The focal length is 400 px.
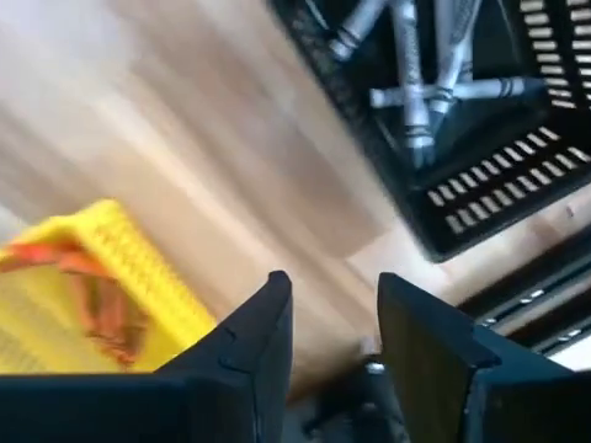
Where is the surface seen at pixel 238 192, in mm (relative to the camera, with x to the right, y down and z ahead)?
(-34, -17, 236)

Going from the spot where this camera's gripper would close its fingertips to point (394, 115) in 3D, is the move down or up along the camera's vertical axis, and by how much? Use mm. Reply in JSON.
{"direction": "up", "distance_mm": 73}

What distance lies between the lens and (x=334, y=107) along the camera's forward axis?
164 mm

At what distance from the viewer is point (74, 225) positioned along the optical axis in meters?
0.196

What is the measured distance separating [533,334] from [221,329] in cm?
29.5

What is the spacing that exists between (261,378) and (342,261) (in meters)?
0.207

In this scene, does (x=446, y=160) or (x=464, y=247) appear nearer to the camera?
(x=464, y=247)

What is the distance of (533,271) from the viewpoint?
0.268m

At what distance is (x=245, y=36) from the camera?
193mm

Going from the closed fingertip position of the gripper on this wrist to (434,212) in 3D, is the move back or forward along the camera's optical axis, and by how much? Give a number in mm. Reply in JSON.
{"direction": "forward", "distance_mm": 104}

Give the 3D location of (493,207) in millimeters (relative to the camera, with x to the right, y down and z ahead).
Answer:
(101, -7, 202)

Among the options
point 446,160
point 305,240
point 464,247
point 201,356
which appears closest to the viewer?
point 201,356

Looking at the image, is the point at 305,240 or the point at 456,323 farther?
the point at 305,240

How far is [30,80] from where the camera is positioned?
0.199 meters

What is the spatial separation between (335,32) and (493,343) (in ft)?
0.534

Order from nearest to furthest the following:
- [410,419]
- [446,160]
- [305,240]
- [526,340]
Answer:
[410,419], [446,160], [305,240], [526,340]

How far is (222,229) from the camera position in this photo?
249 millimetres

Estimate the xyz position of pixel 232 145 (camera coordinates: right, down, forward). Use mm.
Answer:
(-35, -42, 221)

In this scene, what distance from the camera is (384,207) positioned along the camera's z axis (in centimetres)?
24.6

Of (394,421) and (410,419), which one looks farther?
(394,421)

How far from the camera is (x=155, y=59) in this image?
0.647 ft

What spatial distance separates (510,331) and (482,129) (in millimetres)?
161

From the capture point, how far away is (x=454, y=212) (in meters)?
0.210

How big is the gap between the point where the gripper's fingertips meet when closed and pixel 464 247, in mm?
115

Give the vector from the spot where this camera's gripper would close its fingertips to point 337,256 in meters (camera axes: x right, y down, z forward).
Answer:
(0.016, 0.005, 0.155)

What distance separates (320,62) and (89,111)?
129mm

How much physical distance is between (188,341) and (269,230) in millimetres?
82
